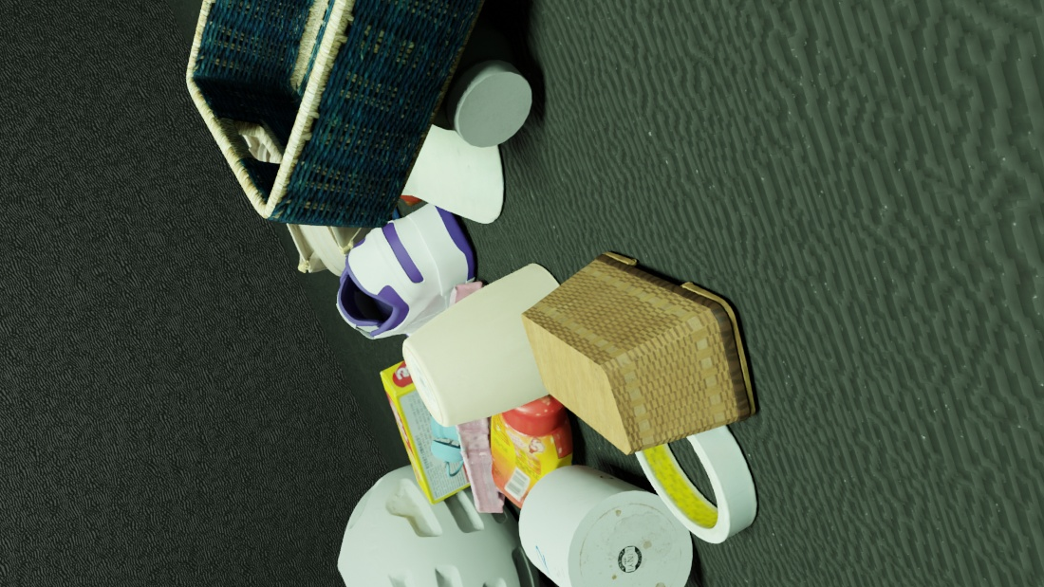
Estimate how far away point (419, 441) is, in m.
0.926
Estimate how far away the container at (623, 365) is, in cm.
42.2
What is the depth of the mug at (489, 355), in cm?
59.0
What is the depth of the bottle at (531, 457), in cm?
67.1
